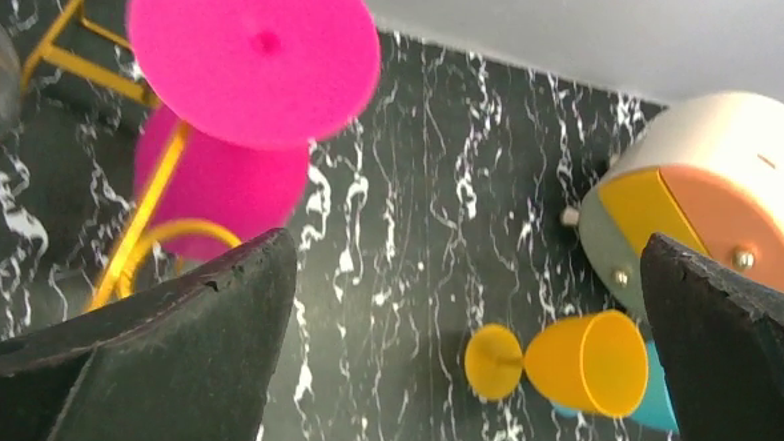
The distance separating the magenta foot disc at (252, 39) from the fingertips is 94 millimetres.
